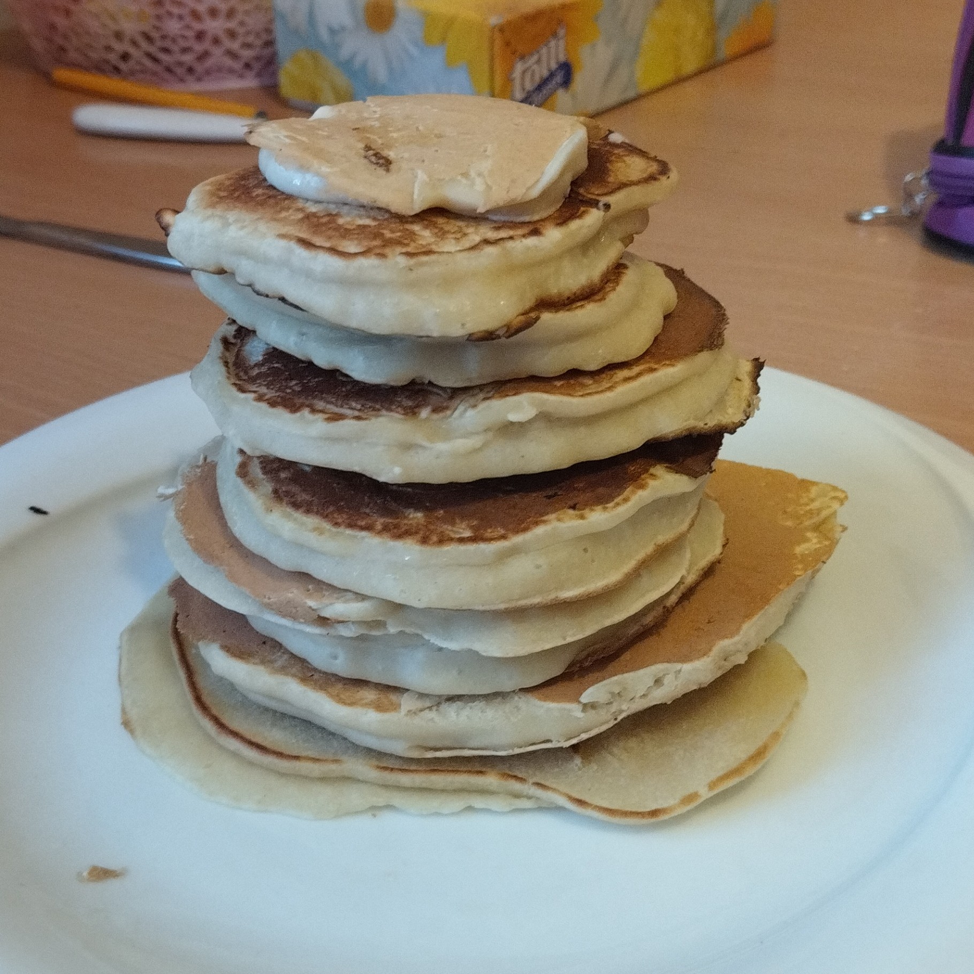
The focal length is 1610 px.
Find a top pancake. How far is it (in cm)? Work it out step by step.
Pixel: (417, 246)
Endpoints: (179, 258), (643, 227)
Span in the image = √((643 - 179)² + (258 - 227)²) = 465 px
Real span ≈ 7.9 cm
Distance from the camera = focal length × real span / span in the image = 1610 × 7.9 / 465 = 27.4 cm
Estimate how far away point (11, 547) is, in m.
0.345
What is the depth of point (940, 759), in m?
0.288
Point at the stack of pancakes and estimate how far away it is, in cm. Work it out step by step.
Pixel: (472, 508)
Endpoints: (170, 211), (736, 776)
Span in the image = √((736 - 170)² + (776 - 211)²) = 800 px
Real span ≈ 14.4 cm
Distance from the camera = focal length × real span / span in the image = 1610 × 14.4 / 800 = 29.0 cm
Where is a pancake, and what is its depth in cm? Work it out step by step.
Pixel: (367, 777)
Endpoints: (124, 724), (767, 758)
Span in the image = √((767 - 124)² + (758 - 724)²) = 644 px
Real span ≈ 11.9 cm
Distance from the camera = focal length × real span / span in the image = 1610 × 11.9 / 644 = 29.8 cm
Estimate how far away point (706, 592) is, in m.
0.314
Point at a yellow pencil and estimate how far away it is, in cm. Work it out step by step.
Pixel: (144, 92)
Endpoints: (51, 75), (257, 114)
Span in the image = √((257 - 51)² + (114 - 75)²) = 210 px
Real span ≈ 8.8 cm
Distance from the camera = focal length × real span / span in the image = 1610 × 8.8 / 210 = 67.5 cm
